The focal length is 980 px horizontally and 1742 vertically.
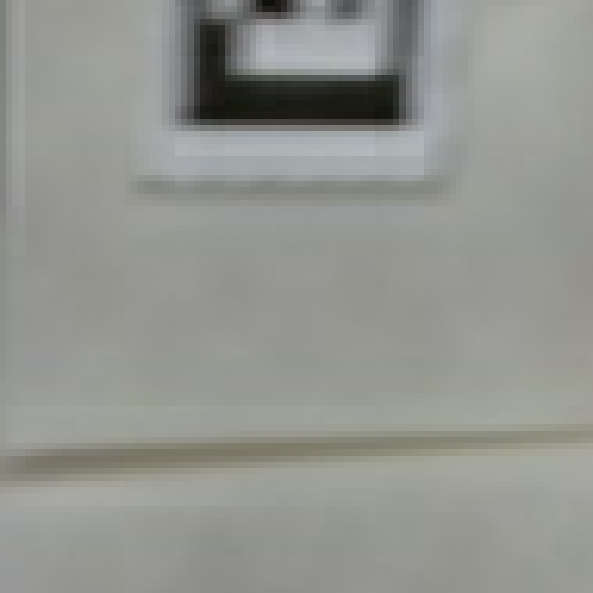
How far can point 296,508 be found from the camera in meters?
0.07

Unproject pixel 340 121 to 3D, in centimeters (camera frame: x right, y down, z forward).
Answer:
(0.4, -0.8, 8.4)

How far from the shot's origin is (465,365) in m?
0.09

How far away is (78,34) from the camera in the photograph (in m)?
0.08

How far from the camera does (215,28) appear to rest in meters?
0.08

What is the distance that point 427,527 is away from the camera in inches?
2.95

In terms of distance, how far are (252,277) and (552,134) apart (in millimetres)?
27

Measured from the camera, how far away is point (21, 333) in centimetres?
8.3

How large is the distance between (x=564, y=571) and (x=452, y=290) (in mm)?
18

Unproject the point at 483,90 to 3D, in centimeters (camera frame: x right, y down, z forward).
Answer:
(1.6, -1.0, 8.5)

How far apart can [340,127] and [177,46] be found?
0.01 metres

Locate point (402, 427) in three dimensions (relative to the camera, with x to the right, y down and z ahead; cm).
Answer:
(0.9, 0.6, 8.3)

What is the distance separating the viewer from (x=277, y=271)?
0.08 m

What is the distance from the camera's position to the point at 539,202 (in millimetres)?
85

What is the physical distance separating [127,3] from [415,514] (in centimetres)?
3.3

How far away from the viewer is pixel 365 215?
0.277 ft
